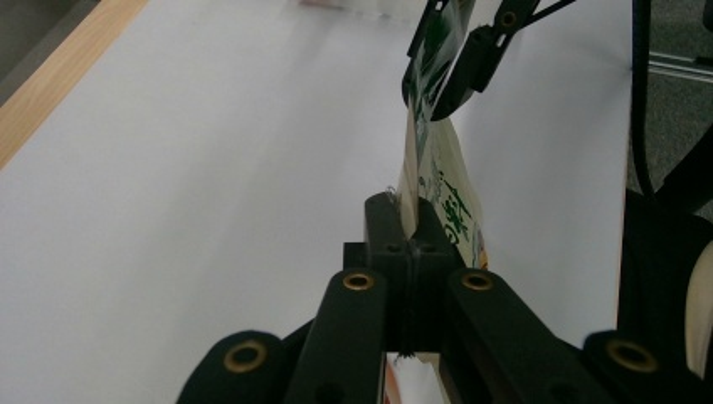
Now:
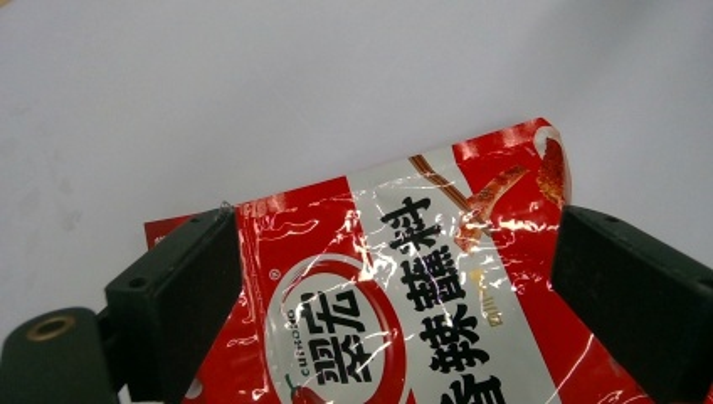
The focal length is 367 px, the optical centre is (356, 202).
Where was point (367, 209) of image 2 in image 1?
out of view
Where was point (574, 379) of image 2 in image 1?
out of view
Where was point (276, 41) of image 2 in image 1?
[114, 318]
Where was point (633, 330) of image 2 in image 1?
on the gripper
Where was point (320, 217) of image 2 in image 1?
out of view
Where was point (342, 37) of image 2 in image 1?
[172, 292]
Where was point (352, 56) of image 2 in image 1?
[185, 309]
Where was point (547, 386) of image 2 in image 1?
out of view
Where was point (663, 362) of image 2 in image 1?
on the gripper
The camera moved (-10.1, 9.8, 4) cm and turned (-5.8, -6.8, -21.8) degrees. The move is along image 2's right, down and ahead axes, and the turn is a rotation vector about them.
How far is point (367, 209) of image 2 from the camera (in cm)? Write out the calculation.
In image 1: out of view, so can't triangulate
Depth ≈ 19.0 cm
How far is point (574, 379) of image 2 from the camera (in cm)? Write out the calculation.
In image 1: out of view, so can't triangulate
Depth ≈ 14.9 cm
